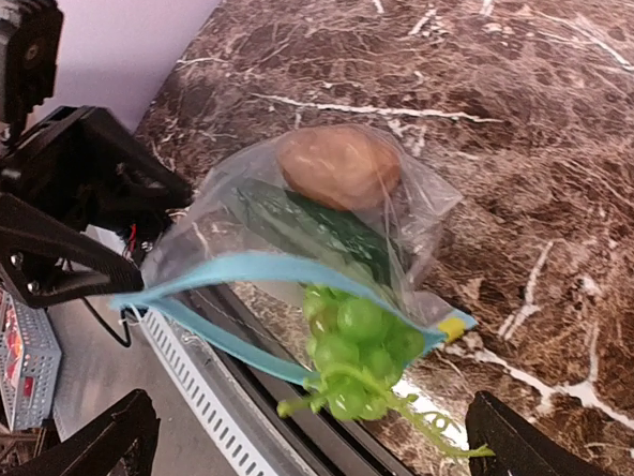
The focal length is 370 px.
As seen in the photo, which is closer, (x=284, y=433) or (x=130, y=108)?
(x=284, y=433)

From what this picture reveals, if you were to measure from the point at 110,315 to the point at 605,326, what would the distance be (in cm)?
55.0

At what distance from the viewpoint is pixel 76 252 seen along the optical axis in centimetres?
13.3

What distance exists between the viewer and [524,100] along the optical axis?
0.763 ft

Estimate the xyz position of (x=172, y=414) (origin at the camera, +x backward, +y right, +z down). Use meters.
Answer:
(-0.343, -0.154, 0.190)

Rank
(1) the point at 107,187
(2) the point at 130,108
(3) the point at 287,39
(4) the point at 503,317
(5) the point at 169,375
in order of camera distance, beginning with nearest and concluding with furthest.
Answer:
(1) the point at 107,187
(4) the point at 503,317
(5) the point at 169,375
(3) the point at 287,39
(2) the point at 130,108

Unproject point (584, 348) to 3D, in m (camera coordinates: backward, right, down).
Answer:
(-0.177, 0.163, 0.068)

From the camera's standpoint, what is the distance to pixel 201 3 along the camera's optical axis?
1.757ft

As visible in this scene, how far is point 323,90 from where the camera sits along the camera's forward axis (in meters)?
0.34

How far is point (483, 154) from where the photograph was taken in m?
0.24

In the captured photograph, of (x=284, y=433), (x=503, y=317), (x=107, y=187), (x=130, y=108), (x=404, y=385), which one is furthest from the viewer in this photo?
(x=130, y=108)

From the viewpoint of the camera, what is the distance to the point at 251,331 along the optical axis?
317mm

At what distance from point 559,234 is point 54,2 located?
296 mm

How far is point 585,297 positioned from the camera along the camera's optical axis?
0.603ft

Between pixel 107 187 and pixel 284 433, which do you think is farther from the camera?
pixel 284 433

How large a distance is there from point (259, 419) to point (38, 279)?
21.2 cm

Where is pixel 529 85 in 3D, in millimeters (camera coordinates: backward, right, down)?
(-232, 163, -116)

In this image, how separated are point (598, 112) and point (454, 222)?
0.14 metres

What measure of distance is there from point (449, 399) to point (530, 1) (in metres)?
0.33

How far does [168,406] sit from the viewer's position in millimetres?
350

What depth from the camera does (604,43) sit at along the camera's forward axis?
200mm

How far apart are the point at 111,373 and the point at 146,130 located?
0.38 meters
